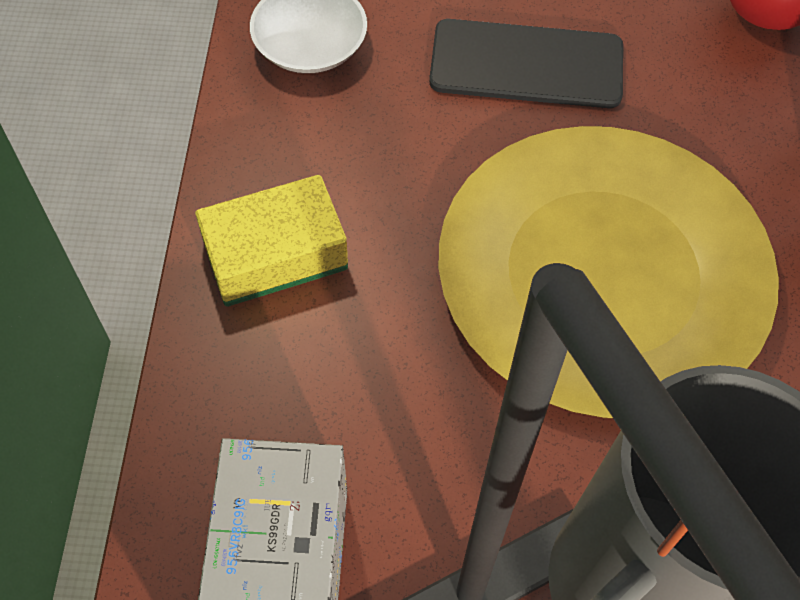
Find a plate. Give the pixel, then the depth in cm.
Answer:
(626,240), 73.9 cm

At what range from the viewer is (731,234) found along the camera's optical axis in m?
0.733

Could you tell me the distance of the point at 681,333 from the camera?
2.309 ft

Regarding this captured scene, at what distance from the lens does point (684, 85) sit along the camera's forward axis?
812 mm

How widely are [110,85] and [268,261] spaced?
1388 mm

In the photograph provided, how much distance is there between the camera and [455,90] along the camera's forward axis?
0.800 metres

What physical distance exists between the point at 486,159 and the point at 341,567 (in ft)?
1.034

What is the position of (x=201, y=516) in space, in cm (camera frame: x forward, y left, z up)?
(64.4, 12.1, -13.2)

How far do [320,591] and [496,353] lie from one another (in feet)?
0.681

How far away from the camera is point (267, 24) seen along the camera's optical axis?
82.0cm

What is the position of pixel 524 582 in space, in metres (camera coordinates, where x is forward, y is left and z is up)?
(0.616, -0.072, -0.164)

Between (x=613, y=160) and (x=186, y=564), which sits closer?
(x=186, y=564)

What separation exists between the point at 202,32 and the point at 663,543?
1.859m

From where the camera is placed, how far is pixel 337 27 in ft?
2.720

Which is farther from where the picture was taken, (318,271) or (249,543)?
(318,271)

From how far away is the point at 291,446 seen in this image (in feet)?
1.912

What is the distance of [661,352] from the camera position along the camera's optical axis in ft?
2.282

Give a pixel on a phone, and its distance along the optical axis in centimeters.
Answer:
(527, 63), 81.0 centimeters
